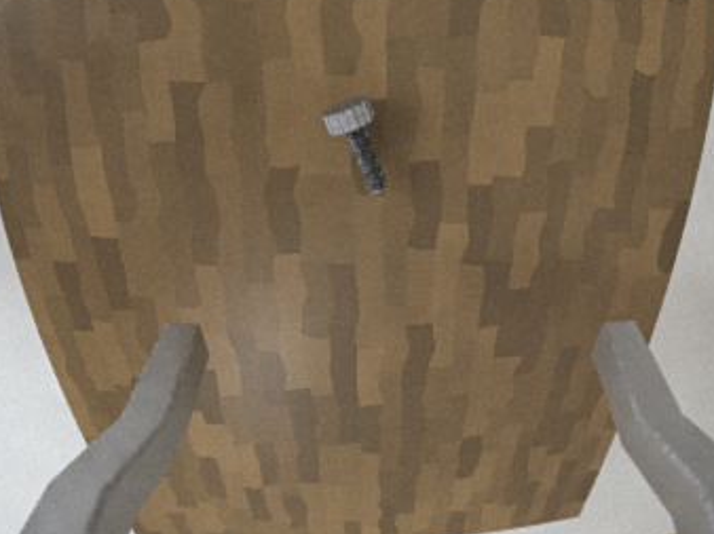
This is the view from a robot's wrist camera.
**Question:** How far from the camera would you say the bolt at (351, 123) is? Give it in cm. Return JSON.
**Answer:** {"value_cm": 14.2}

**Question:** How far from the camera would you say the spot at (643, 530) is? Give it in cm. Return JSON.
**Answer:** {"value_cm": 30.0}

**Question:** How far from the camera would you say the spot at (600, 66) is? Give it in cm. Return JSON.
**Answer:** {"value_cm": 14.9}

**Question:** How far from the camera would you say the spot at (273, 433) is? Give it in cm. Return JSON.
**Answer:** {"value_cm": 22.0}

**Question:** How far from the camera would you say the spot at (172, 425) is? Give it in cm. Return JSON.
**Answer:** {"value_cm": 10.6}

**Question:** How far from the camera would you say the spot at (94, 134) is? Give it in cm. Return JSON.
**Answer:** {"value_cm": 15.2}

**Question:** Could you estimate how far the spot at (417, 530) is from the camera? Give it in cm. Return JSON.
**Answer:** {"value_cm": 26.6}

